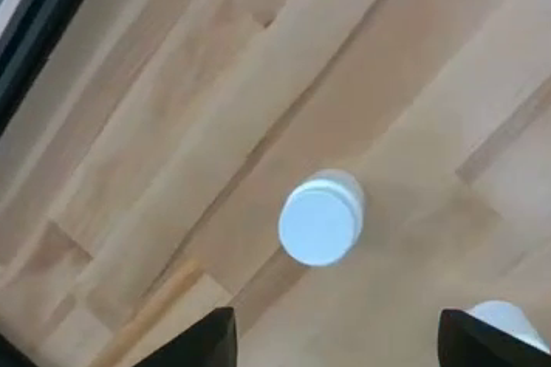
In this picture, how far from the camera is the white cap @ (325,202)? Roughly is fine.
23 cm
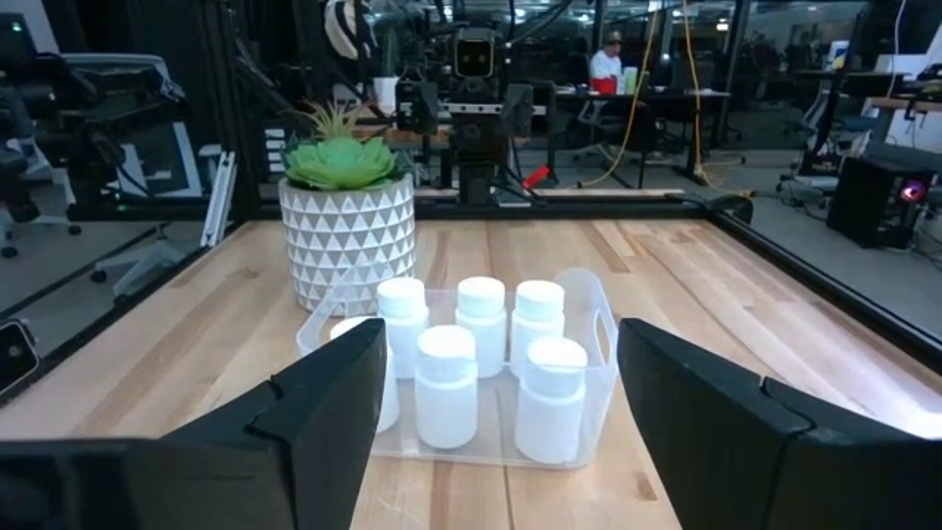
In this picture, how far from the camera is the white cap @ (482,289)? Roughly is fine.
34 cm
